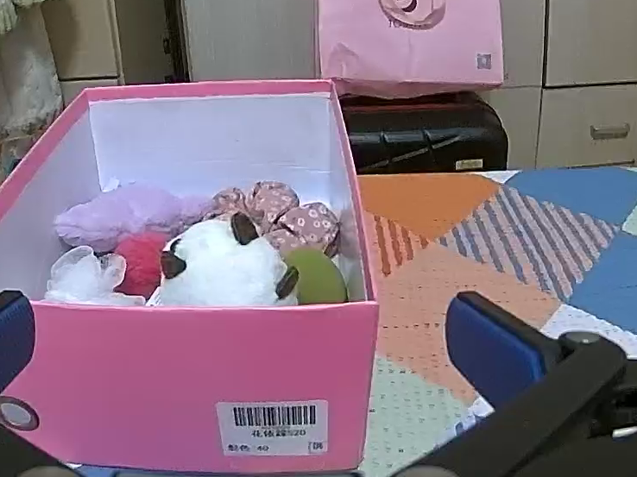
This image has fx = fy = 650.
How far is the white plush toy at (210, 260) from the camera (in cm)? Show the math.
Actual span ≈ 6.5 cm
Endpoints: (160, 260), (282, 260)
Span in pixels = 282 - 160 = 122 px
Distance = focal length * actual span / span in pixels = 650 * 6.5 / 122 = 34.6 cm
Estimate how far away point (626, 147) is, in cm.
122.5
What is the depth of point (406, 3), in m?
1.032
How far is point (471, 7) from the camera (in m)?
1.013
